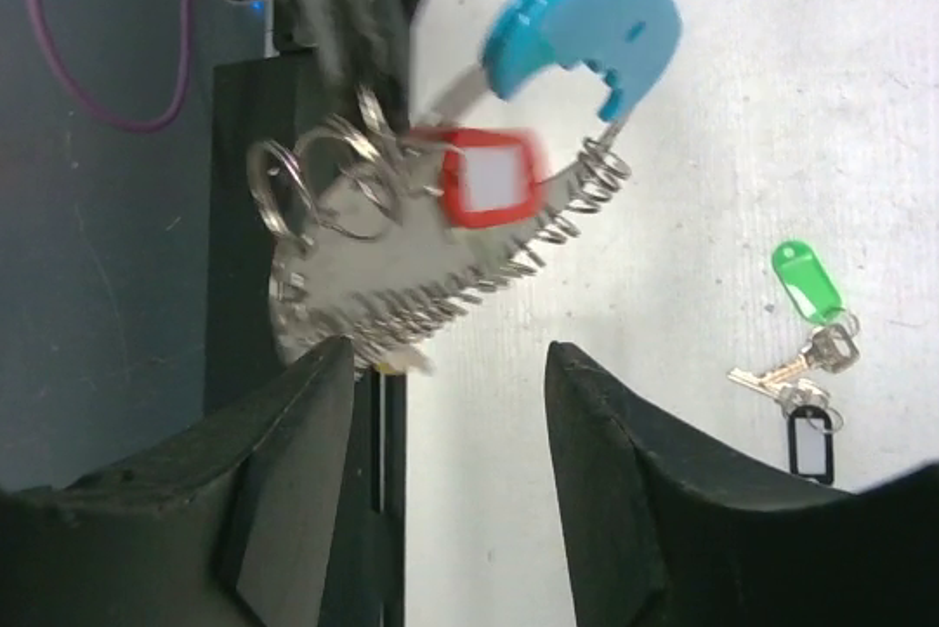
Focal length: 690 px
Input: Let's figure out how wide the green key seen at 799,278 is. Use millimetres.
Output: 23
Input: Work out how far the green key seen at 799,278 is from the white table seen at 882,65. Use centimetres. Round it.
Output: 13
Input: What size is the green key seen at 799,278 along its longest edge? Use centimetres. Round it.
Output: 5
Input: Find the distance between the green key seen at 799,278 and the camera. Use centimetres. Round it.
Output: 38
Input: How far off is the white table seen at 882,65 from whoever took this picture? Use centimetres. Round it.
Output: 38
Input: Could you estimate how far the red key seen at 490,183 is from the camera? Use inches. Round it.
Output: 5
